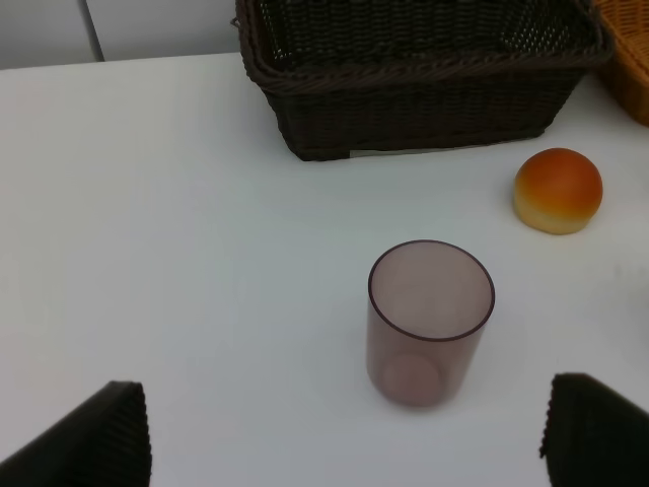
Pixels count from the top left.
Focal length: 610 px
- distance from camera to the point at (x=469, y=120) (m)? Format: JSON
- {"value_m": 0.516}
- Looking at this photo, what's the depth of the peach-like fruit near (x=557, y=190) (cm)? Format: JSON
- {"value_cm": 45.8}
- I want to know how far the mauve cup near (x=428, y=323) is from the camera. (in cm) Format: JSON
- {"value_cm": 39.7}
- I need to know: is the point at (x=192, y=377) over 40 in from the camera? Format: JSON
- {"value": false}
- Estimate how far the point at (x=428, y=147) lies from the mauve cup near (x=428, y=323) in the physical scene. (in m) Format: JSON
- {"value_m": 0.198}
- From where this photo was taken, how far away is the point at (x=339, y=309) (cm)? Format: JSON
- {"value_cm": 44.0}
